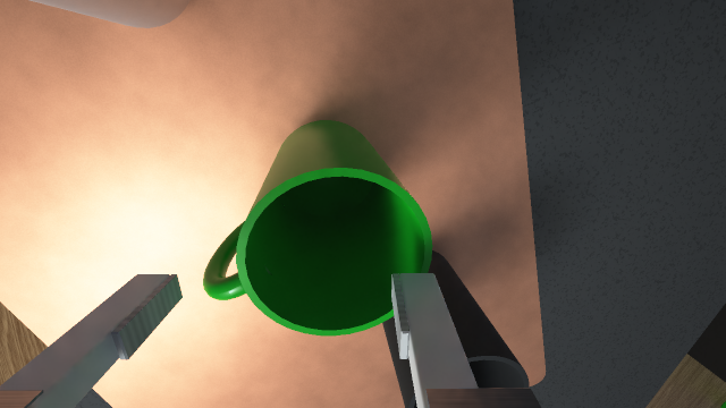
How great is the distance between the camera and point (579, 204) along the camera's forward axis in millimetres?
258

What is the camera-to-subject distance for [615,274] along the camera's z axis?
296 millimetres

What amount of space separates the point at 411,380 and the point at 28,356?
161.1 cm

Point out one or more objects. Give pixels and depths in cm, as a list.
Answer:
- mug [324, 236]: 19.7 cm

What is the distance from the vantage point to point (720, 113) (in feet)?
0.800

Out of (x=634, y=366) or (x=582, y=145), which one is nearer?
(x=582, y=145)

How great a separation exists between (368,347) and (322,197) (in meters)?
0.157

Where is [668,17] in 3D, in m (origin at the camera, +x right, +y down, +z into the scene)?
(0.207, -0.126, 0.209)

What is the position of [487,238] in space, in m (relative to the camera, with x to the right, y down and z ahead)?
(0.104, 0.029, 0.258)

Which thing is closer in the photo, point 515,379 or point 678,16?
point 515,379

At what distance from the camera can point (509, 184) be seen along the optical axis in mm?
241

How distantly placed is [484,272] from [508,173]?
9.0cm

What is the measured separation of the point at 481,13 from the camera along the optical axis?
191mm

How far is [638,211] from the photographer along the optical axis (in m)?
0.270

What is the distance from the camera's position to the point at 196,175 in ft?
0.672

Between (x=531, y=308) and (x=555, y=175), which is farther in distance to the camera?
(x=531, y=308)

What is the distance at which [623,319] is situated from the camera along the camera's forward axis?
32.3cm

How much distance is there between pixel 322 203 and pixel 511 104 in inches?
5.90
